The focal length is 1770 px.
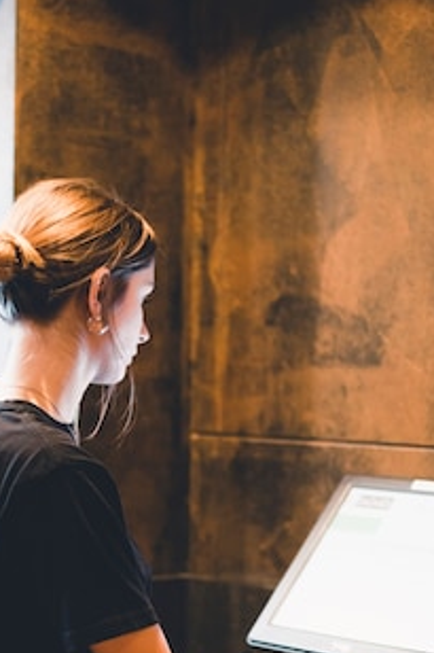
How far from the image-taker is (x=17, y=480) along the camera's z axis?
2.06 m

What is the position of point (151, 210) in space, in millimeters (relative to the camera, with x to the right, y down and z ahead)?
(-133, -234, 3586)

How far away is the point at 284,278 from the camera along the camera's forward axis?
3471 millimetres

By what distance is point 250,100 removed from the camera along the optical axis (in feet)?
11.6

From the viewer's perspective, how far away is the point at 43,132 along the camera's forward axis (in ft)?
11.3

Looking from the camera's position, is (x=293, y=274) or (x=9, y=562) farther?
(x=293, y=274)

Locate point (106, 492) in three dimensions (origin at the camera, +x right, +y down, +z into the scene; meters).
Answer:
(-0.13, 0.20, 2.09)

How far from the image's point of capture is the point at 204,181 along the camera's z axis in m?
3.64

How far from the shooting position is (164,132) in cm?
362

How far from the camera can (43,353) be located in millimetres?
2236

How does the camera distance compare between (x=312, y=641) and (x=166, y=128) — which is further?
(x=166, y=128)

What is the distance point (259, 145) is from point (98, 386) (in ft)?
1.89

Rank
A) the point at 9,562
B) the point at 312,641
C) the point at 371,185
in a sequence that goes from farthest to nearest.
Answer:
1. the point at 371,185
2. the point at 312,641
3. the point at 9,562

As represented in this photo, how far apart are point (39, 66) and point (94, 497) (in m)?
1.56

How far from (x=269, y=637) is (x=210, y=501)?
829 millimetres

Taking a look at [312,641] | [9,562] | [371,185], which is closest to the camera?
[9,562]

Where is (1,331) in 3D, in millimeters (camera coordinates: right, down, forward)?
(-422, 10, 3447)

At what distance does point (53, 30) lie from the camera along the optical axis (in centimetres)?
346

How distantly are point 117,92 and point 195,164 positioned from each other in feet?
0.76

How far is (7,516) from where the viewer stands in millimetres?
2058

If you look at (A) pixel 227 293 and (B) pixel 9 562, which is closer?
(B) pixel 9 562

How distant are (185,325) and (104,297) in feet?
4.57

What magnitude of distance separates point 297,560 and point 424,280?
583 millimetres
